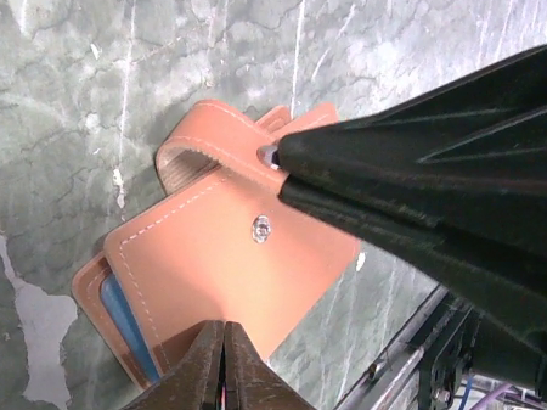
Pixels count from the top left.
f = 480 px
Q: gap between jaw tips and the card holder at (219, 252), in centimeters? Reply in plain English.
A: Looks like 2.7 centimetres.
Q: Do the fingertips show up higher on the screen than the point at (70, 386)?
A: Yes.
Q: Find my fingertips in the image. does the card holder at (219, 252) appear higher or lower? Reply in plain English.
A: In the image, the card holder at (219, 252) appears higher than the fingertips.
